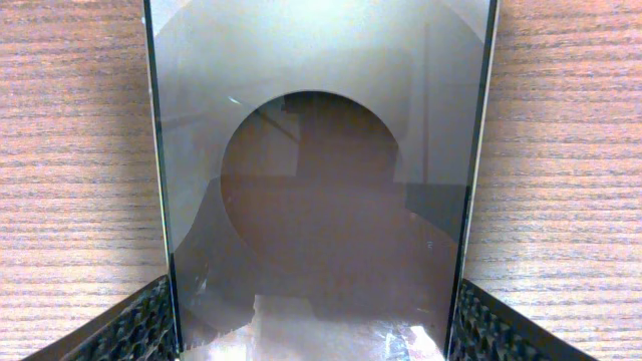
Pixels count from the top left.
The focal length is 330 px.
real distance the surface at x=174, y=114 to the surface at x=284, y=310 (centimeters): 6.1
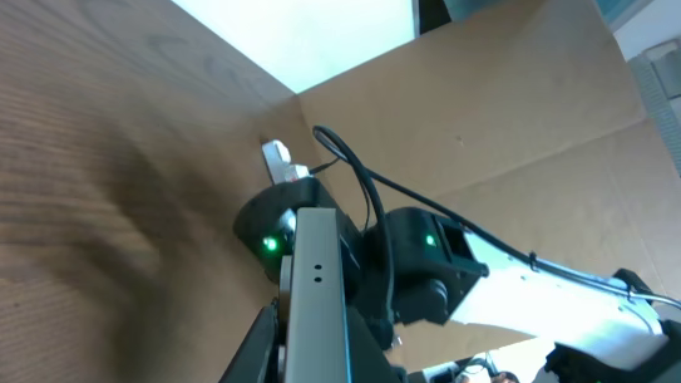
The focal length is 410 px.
real distance the surface at x=368, y=116 to the surface at x=509, y=235 (centimeters): 46.5
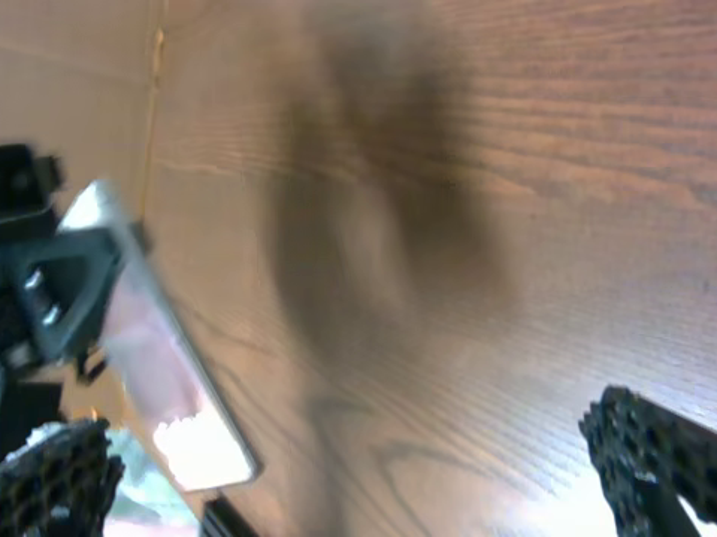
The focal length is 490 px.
real distance the surface at x=484, y=57 to the surface at x=456, y=154 (centimeters): 6.5
